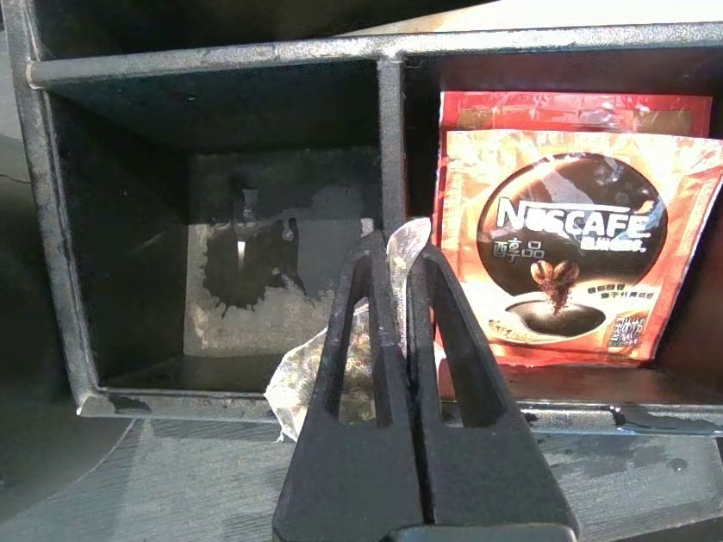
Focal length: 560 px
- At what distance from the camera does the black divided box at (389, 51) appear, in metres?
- 0.117m
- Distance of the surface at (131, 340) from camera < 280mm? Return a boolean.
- true
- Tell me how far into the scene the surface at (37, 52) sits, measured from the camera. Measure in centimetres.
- 12.4cm
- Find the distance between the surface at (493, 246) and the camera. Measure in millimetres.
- 134mm
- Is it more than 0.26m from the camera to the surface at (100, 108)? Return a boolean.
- false
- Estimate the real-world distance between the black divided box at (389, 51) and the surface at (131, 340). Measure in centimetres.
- 10.5cm
